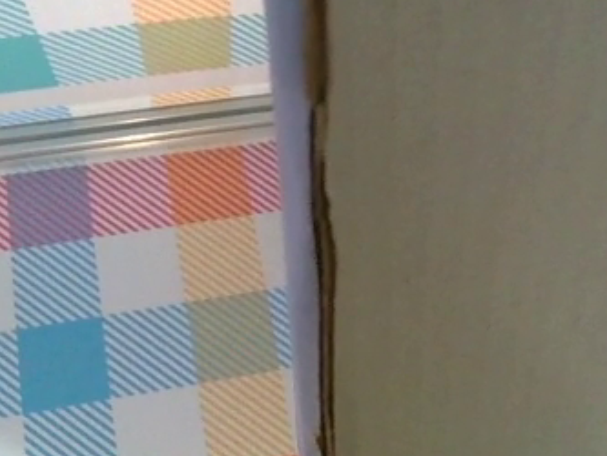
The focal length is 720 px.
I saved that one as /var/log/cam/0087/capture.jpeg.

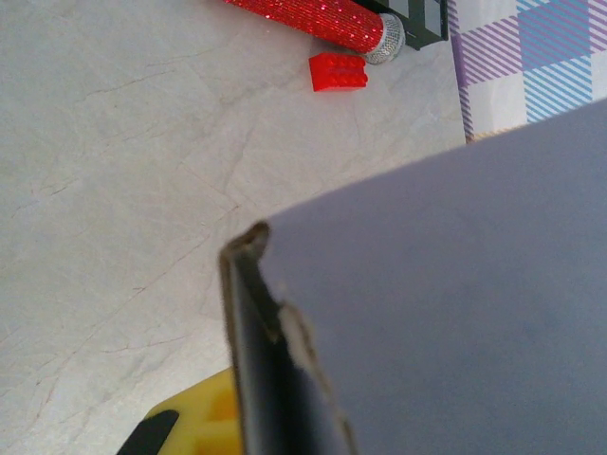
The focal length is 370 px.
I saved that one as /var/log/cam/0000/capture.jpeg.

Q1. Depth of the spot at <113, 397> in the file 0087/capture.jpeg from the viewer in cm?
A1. The spot at <113, 397> in the file 0087/capture.jpeg has a depth from the camera of 72.1 centimetres.

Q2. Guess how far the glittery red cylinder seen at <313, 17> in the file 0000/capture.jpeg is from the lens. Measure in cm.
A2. The depth of the glittery red cylinder seen at <313, 17> in the file 0000/capture.jpeg is 31.6 centimetres.

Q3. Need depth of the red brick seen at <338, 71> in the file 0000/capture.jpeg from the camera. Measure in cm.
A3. Seen from the camera, the red brick seen at <338, 71> in the file 0000/capture.jpeg lies at a depth of 36.1 centimetres.

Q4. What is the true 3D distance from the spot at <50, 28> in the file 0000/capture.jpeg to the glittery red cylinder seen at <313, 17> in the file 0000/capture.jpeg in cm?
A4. The Euclidean distance from the spot at <50, 28> in the file 0000/capture.jpeg to the glittery red cylinder seen at <313, 17> in the file 0000/capture.jpeg measures 19.9 centimetres.

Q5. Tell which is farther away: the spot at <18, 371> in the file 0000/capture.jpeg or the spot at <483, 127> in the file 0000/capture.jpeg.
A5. Between the spot at <483, 127> in the file 0000/capture.jpeg and the spot at <18, 371> in the file 0000/capture.jpeg, the one that lies farther from the camera is the spot at <483, 127> in the file 0000/capture.jpeg.

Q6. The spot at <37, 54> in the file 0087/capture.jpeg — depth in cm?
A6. From the lens, the spot at <37, 54> in the file 0087/capture.jpeg is about 67.1 centimetres away.

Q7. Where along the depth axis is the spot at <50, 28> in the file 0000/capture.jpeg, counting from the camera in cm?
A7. The depth of the spot at <50, 28> in the file 0000/capture.jpeg is 21.1 centimetres.

